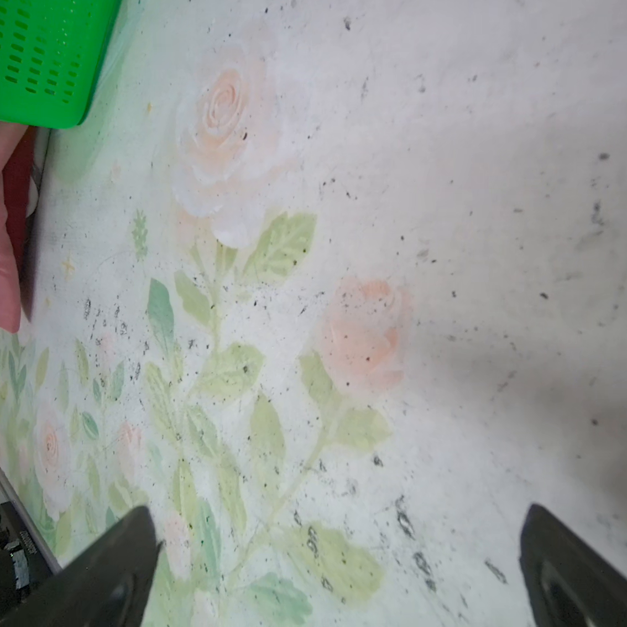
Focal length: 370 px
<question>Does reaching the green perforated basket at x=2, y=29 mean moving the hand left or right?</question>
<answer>Left</answer>
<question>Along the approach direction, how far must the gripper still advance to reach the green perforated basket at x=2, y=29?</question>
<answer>~9.5 in</answer>
